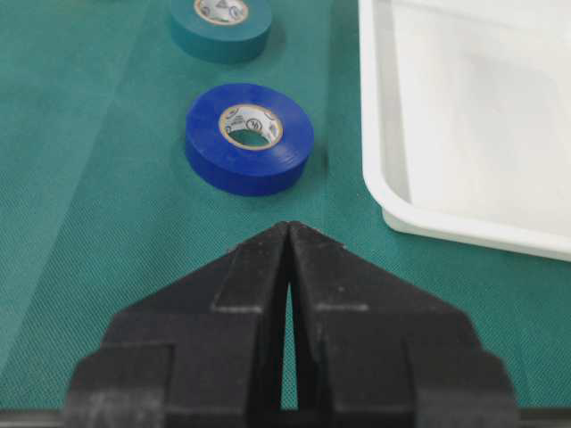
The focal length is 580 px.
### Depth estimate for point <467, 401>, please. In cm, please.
Its depth is about 7.7 cm.

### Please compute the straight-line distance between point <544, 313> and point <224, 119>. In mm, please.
Somewhere around 190 mm.

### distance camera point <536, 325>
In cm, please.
Point <536, 325> sits about 28.4 cm away.

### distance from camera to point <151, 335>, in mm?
I'd estimate 85 mm.

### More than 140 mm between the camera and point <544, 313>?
yes

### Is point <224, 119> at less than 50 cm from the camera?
yes

